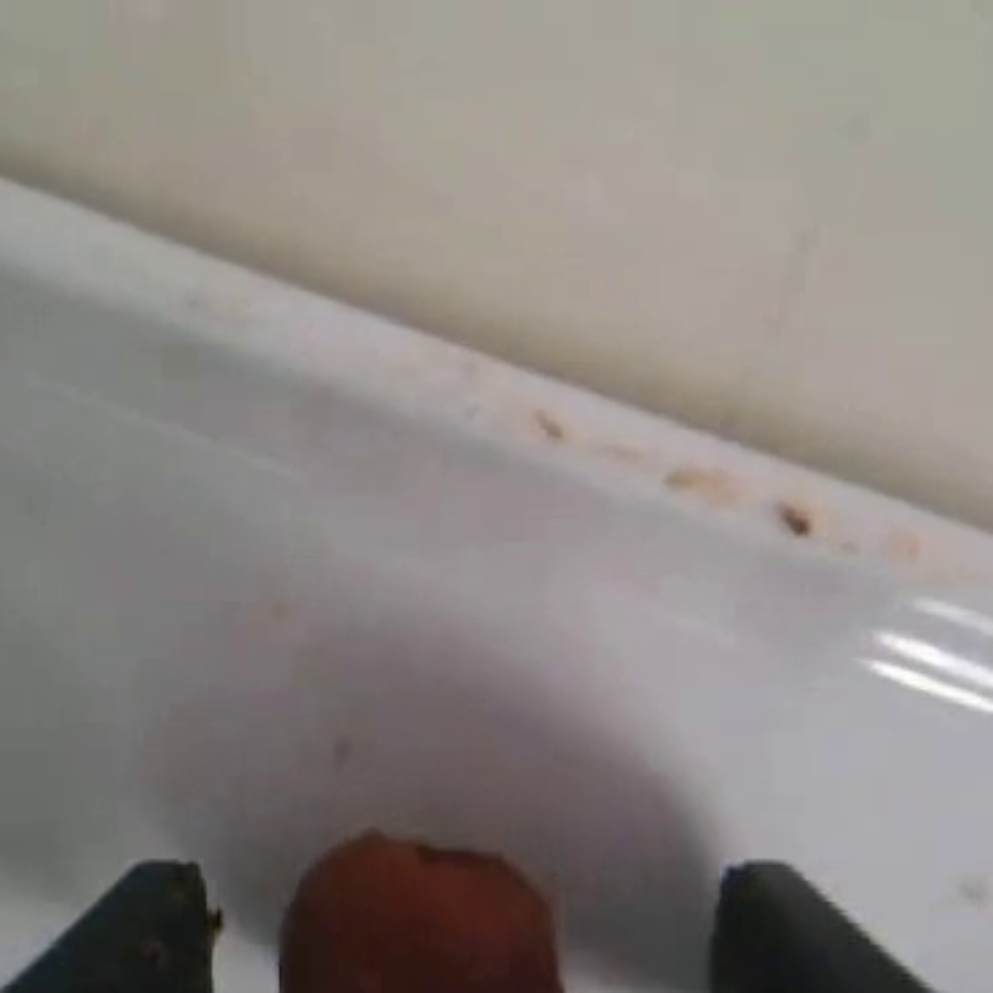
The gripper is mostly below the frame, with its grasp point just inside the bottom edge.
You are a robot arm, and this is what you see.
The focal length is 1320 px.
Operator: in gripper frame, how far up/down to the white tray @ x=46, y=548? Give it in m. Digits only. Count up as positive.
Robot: 0.033
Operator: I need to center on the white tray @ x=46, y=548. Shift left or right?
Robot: left
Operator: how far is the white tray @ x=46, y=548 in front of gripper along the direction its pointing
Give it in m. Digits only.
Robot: 0.022
